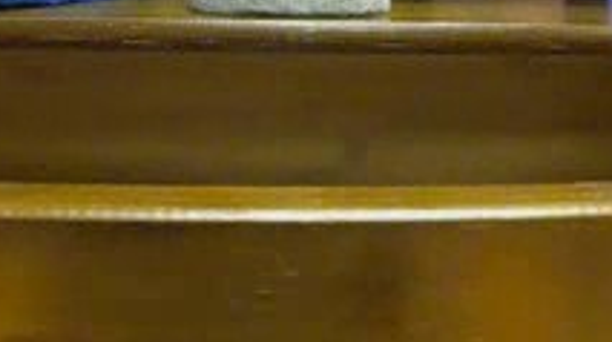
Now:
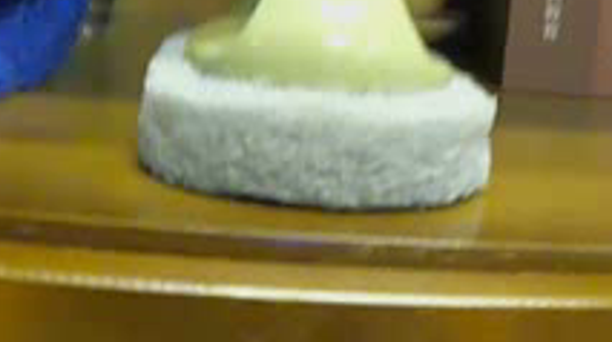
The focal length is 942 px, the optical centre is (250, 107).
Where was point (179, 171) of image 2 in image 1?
[214, 9]
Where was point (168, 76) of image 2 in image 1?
out of view
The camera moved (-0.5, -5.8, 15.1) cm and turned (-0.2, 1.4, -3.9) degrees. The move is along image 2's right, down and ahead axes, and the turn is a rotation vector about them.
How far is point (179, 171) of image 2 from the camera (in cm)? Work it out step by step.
Match in image 1: (214, 9)
Lens distortion: too large to triangulate
Depth ≈ 18.8 cm
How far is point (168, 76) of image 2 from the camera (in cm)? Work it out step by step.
Match in image 1: out of view, so can't triangulate
Depth ≈ 19.6 cm
